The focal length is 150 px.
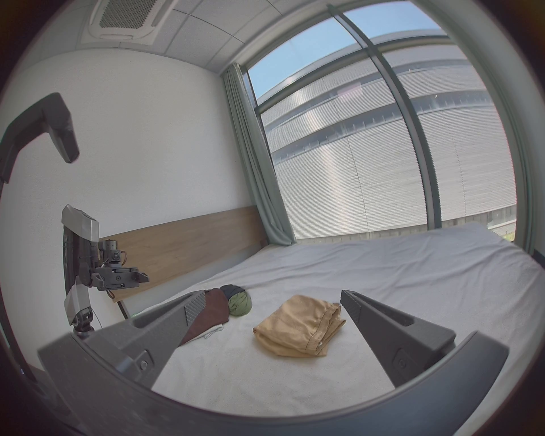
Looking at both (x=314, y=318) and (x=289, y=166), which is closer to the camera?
(x=314, y=318)

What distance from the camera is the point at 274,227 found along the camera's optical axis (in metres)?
1.509

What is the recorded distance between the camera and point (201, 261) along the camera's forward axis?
1.055 metres

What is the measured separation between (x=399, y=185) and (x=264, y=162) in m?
1.274

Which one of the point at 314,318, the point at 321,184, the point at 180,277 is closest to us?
the point at 314,318

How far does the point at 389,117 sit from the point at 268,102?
4.223ft

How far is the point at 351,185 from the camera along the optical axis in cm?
117.0

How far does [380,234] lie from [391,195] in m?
0.337

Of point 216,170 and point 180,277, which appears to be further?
point 216,170

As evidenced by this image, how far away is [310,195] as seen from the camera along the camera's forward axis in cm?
138.0

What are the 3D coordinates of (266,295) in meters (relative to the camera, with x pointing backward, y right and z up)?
(-0.674, -0.028, -0.381)

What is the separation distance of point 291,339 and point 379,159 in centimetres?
136.2

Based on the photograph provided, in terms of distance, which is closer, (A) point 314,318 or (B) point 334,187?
(A) point 314,318

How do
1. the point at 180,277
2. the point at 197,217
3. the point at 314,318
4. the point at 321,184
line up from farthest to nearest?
1. the point at 321,184
2. the point at 197,217
3. the point at 180,277
4. the point at 314,318

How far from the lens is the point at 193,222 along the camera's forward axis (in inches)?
42.61

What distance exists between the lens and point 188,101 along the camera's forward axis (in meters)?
1.181

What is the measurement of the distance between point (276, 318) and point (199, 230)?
3.045ft

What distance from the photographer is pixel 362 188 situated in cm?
112.6

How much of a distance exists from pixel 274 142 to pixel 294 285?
1432 mm

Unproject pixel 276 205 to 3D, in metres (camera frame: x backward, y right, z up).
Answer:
(-1.505, 0.043, 0.129)

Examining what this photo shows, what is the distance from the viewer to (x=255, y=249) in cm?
151.1

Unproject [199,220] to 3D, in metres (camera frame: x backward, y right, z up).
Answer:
(-1.122, -0.589, -0.017)

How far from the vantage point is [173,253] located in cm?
90.8
